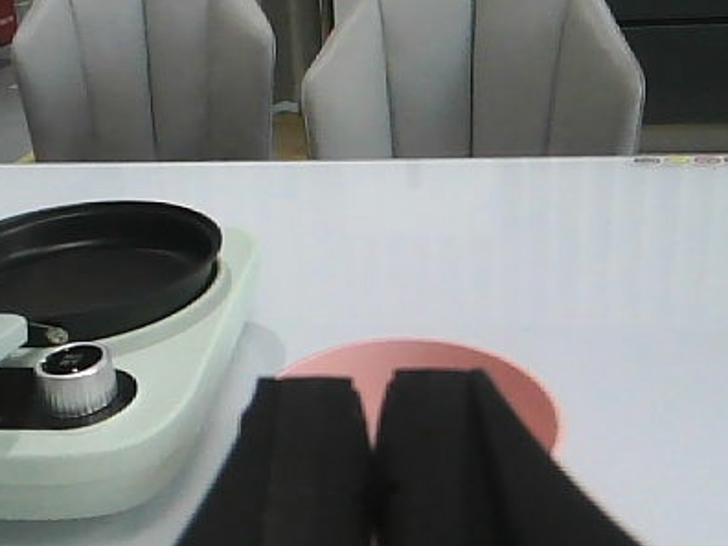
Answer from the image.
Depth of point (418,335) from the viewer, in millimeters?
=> 571 mm
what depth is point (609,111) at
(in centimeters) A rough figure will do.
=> 121 cm
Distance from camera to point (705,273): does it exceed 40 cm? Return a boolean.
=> true
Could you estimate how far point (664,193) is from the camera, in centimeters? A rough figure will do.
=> 79 cm
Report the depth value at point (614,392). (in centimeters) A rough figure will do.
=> 50 cm
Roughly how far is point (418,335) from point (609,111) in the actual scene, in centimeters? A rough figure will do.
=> 75 cm
